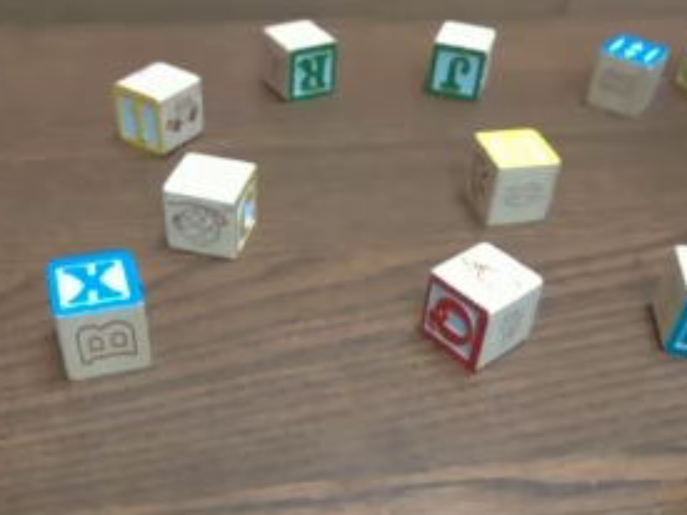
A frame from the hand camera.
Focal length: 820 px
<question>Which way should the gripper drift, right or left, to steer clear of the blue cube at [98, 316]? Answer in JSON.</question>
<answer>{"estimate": "right"}</answer>
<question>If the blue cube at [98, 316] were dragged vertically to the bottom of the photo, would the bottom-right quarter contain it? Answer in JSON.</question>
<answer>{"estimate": "no"}</answer>
